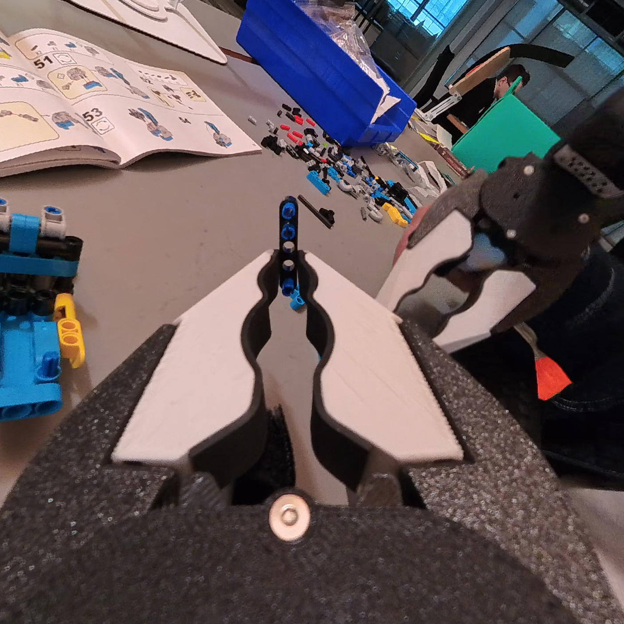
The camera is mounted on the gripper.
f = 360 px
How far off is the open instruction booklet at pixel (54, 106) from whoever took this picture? around 0.197 m
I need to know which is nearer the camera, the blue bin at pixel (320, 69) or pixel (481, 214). pixel (481, 214)
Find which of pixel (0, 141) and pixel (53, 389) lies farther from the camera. pixel (0, 141)
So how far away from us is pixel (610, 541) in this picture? around 0.291 m
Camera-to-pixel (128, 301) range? around 0.181 m
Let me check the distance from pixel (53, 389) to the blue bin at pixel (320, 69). around 0.571 m
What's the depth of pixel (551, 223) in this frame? around 0.224 m
